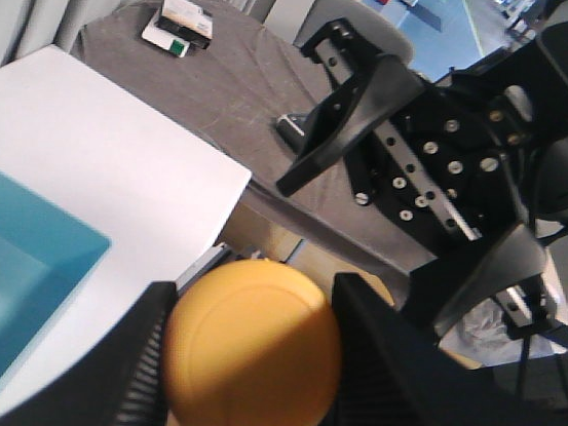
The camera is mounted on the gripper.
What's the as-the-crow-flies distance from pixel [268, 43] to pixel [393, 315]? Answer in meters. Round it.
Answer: 1.61 m
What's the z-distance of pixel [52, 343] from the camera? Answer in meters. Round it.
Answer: 0.62 m
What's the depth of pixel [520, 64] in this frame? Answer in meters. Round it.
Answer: 0.22 m
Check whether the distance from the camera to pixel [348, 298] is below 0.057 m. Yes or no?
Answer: no
